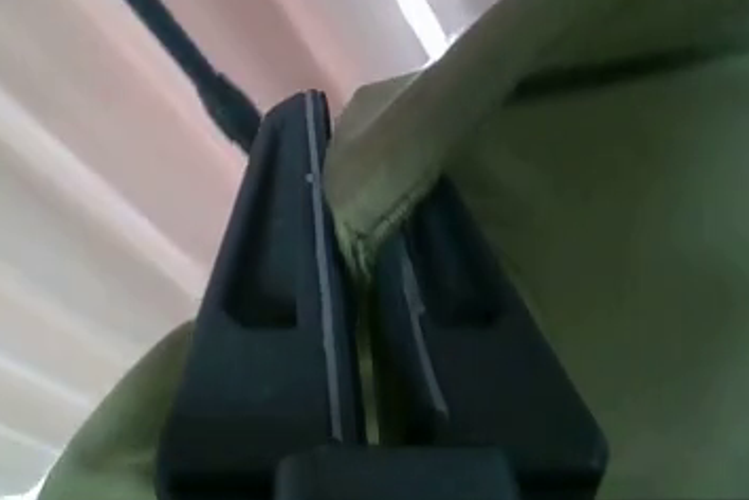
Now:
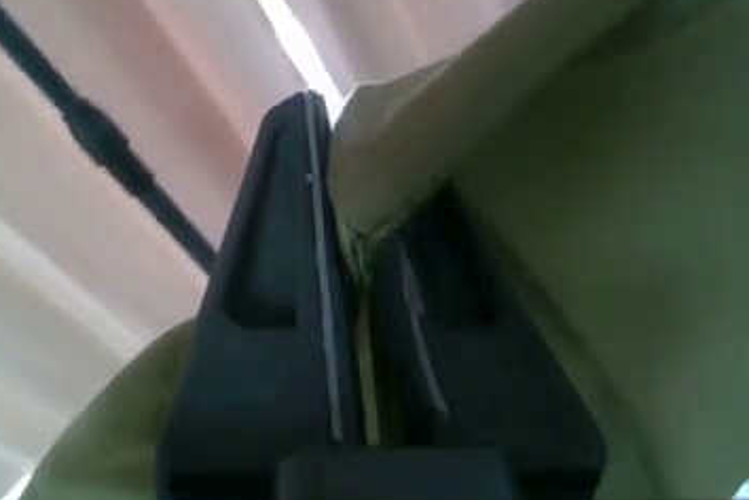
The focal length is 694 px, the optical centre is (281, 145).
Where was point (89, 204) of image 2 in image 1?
[203, 180]
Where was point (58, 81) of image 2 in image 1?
[195, 56]
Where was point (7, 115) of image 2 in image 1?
[128, 92]
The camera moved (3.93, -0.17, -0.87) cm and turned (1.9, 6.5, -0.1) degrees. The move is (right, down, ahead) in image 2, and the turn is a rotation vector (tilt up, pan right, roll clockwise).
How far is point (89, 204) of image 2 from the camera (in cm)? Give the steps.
Match in image 1: (203, 180)
Lens distortion: small
Corrected for the turn = (203, 180) rotated by (-1.9, -6.5, 0.1) degrees = (122, 204)
Disparity in x = 122 - 89 = 33 px
Pixels from centre = 122 - 281 = -159 px
Depth = (focal length × move right - pixels from centre × move ahead) / disparity = (694 × 3.93 - (-159) × (-0.87)) / 33 = (2727.42 - 138.33) / 33 = 2589.09 / 33 = 78.5 cm
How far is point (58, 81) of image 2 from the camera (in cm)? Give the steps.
Match in image 1: (195, 56)
Lens distortion: small
Corrected for the turn = (195, 56) rotated by (-1.9, -6.5, 0.1) degrees = (114, 77)
Disparity in x = 114 - 58 = 56 px
Pixels from centre = 114 - 281 = -167 px
Depth = (focal length × move right - pixels from centre × move ahead) / disparity = (694 × 3.93 - (-167) × (-0.87)) / 56 = (2727.42 - 145.29) / 56 = 2582.13 / 56 = 46.1 cm
